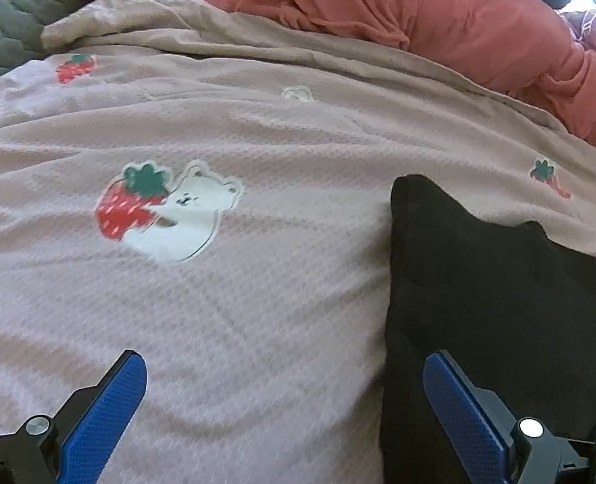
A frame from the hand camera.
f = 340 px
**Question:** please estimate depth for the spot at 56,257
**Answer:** 17.2 centimetres

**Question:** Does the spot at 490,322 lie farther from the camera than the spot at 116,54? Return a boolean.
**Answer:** False

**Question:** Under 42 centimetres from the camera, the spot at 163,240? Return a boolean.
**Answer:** True

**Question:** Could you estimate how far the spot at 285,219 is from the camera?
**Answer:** 22.1 centimetres

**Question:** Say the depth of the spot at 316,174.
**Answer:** 24.9 centimetres

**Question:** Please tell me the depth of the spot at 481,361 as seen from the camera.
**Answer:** 15.3 centimetres

